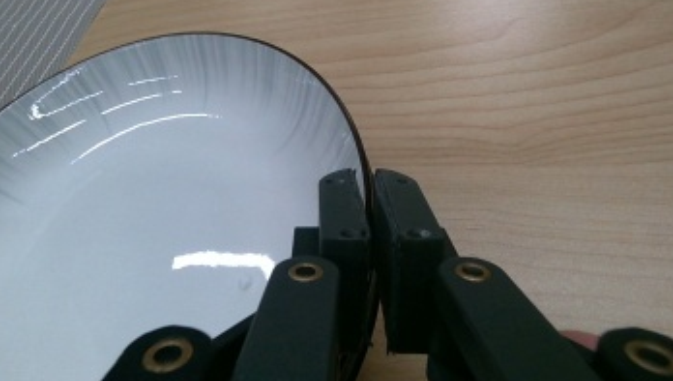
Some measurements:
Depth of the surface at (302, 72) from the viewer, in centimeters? 13.3
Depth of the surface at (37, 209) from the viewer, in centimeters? 17.5
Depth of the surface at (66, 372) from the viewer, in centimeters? 12.8
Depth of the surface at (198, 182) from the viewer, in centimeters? 16.6
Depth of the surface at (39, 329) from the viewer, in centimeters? 14.4
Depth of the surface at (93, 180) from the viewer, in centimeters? 17.9
